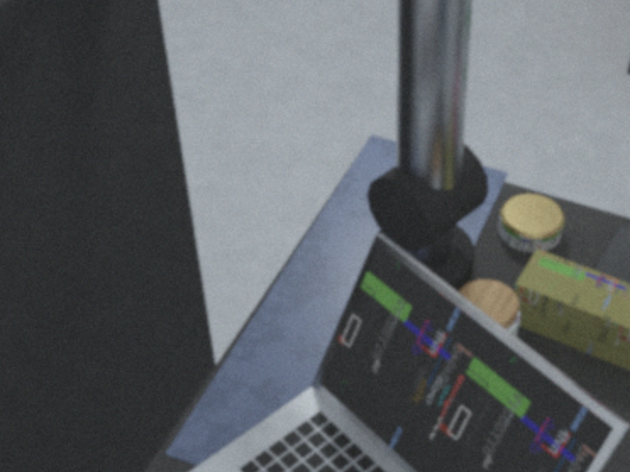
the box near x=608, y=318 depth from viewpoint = 1119 millimetres.
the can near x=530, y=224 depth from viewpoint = 1282 millimetres.
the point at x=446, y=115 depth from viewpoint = 1070 millimetres.
